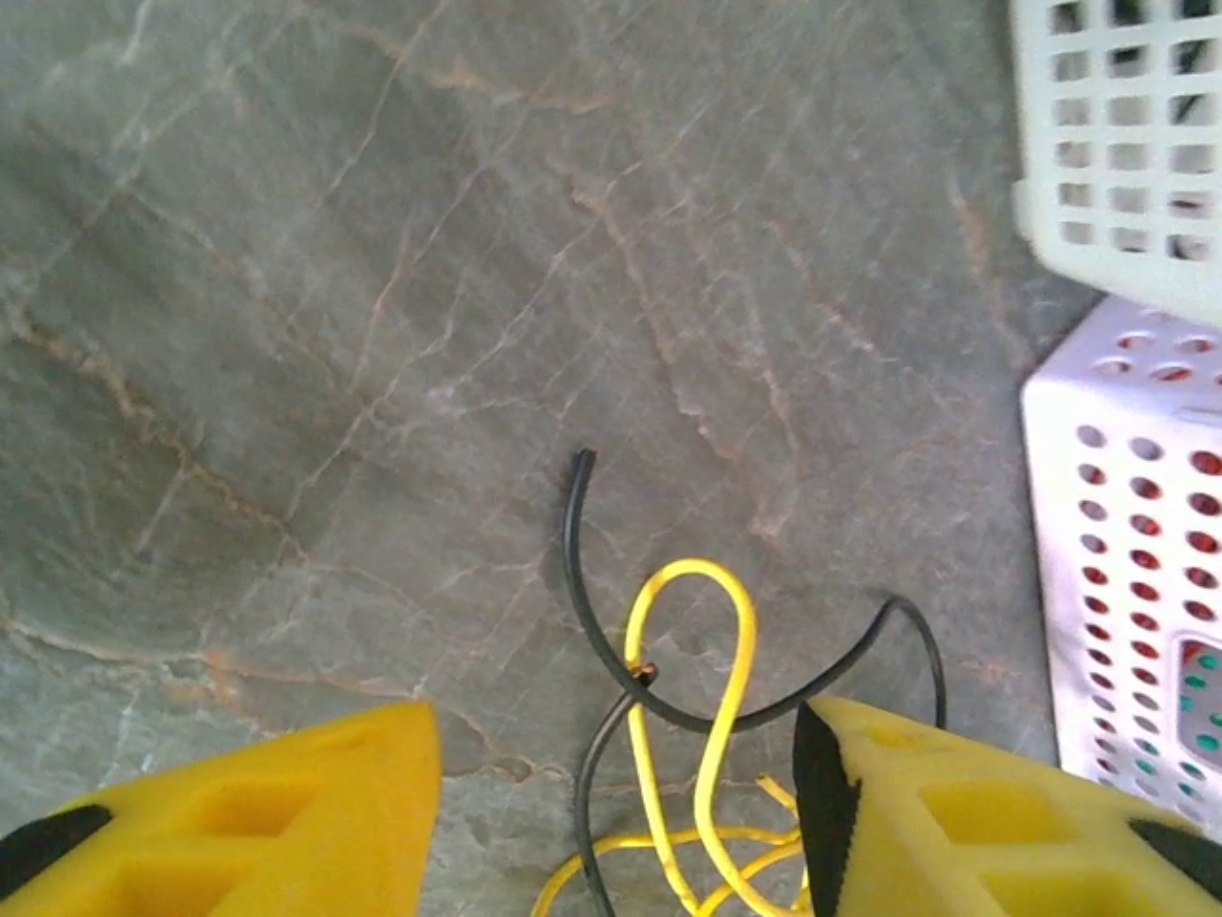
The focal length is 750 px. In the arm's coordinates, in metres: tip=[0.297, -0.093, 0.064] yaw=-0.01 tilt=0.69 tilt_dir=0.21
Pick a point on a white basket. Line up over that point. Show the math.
White basket: at (1117, 205)
Spot straight below the gripper: (428, 589)
Error right in the picture ≈ 0.167 m
Error up in the picture ≈ 0.062 m
Picture right, in the arm's axes = (cos(yaw), sin(yaw)) = (cos(-0.01), sin(-0.01)) = (1.000, -0.010)
Picture up, in the arm's axes = (-sin(yaw), cos(yaw)) = (0.010, 1.000)
Move = error right · picture right + error up · picture up = 0.167 · (1.000, -0.010) + 0.062 · (0.010, 1.000) = (0.168, 0.060) m
New position = tip + move = (0.297, -0.093) + (0.168, 0.060) = (0.465, -0.033) m
Distance to move = √(0.168² + 0.060²) = 0.178 m
Lined up to begin with (within 0.02 m)? 0.178 ≥ 0.02, so no
